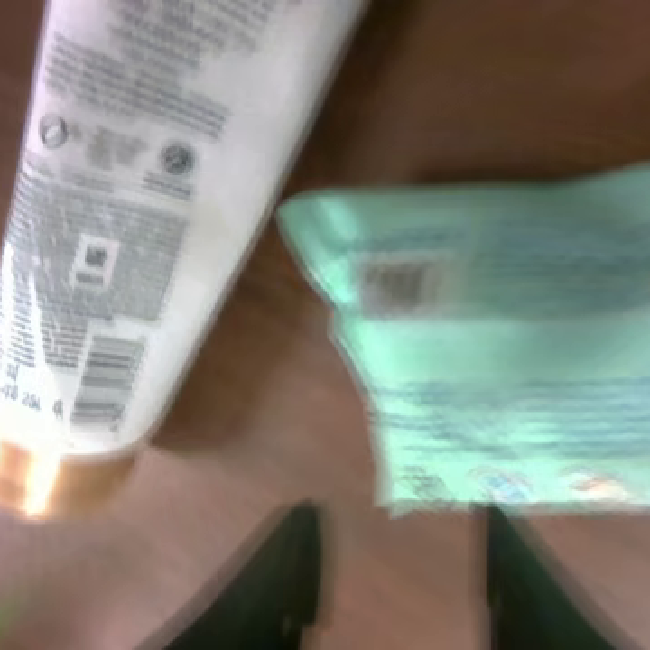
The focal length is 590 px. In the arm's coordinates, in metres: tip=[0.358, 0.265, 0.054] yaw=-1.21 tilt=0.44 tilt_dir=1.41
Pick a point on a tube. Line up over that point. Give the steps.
Tube: pixel (181, 82)
Where the gripper would land: (478, 410)
Error right in the image: about -0.062 m
Error up in the image: about 0.078 m
Image right, in the arm's axes = (cos(yaw), sin(yaw)) = (cos(-1.21), sin(-1.21)) = (0.353, -0.936)
Image up, in the arm's axes = (-sin(yaw), cos(yaw)) = (0.936, 0.353)
Move = error right * image right + error up * image up = -0.062 * (0.353, -0.936) + 0.078 * (0.936, 0.353) = (0.051, 0.086) m
New position = tip + move = (0.358, 0.265) + (0.051, 0.086) = (0.409, 0.351) m
Distance to move = sqrt(0.051^2 + 0.086^2) = 0.100 m
Lined up already (within 0.02 m)? 0.100 >= 0.02, so no
